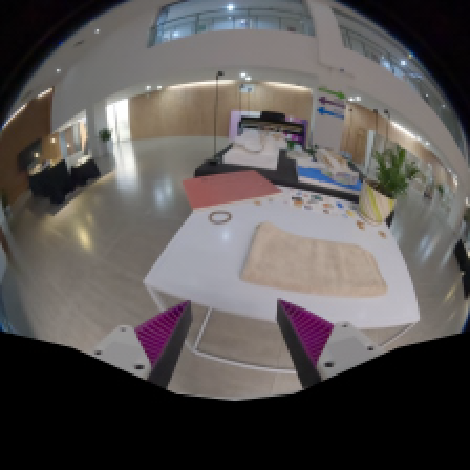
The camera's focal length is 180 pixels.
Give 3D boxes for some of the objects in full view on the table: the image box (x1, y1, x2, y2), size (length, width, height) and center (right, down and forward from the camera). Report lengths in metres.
- beige folded towel: [241, 222, 388, 298], [0.391, 0.178, 0.031], [0.227, 0.076, 0.430] m

